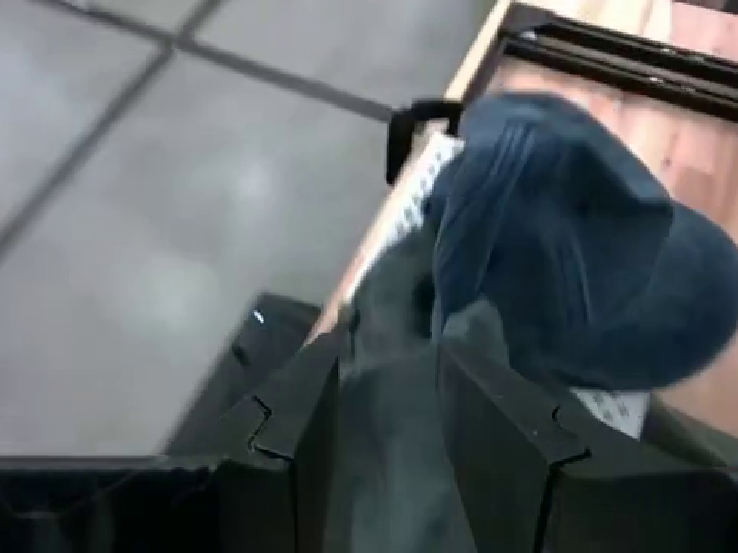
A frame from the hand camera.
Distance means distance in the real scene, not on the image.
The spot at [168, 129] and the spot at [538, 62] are 1.43 m apart.
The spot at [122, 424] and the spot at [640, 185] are 1.36 m apart.
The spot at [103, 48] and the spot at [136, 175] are 0.67 m apart.
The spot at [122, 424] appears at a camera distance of 1.28 m.
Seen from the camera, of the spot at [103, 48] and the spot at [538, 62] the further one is the spot at [103, 48].
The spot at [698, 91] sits 0.62 m from the camera.
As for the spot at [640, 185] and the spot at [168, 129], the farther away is the spot at [168, 129].
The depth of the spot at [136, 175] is 1.63 m.
